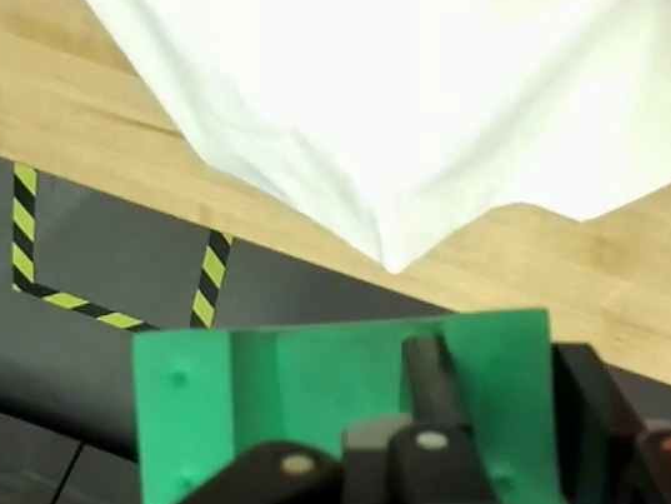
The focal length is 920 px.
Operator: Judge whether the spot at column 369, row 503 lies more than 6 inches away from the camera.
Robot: no
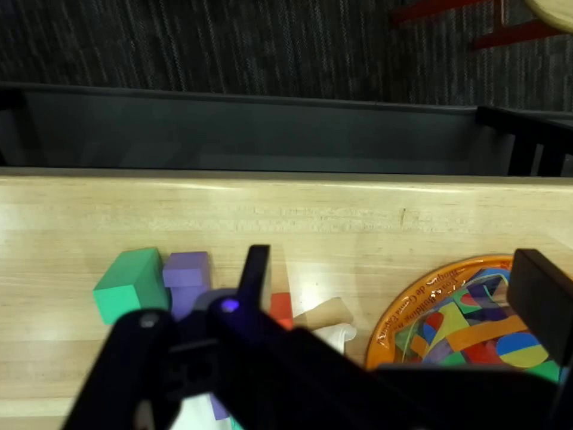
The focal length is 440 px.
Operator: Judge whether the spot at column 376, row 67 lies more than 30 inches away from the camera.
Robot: yes
